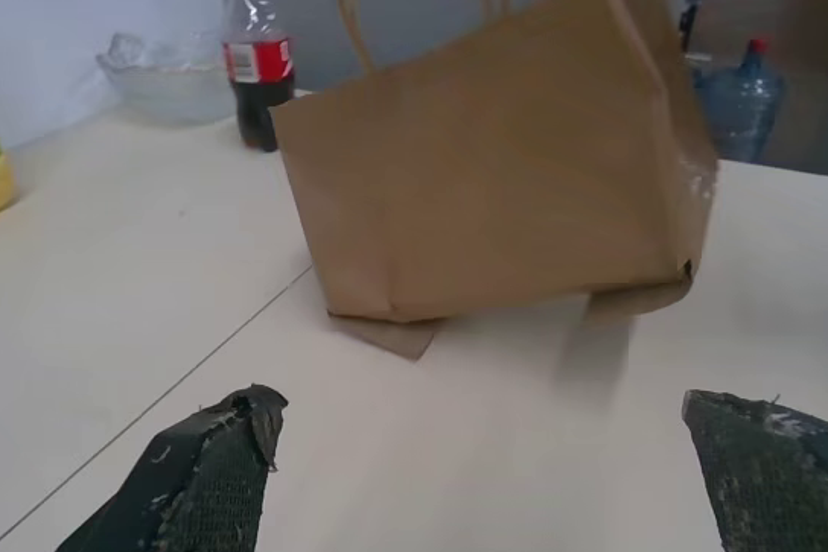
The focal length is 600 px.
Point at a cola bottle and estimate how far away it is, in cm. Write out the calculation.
Location: (256, 43)
Edge pixels: (229, 75), (291, 64)
Apparent span = √((291 - 229)² + (75 - 64)²) = 63 px
Real span ≈ 5.4 cm
Depth = focal length · real span / apparent span = 600 · 5.4 / 63 = 51.4 cm
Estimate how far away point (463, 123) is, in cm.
25.7
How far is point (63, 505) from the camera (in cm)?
27.1
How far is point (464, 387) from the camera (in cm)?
32.1
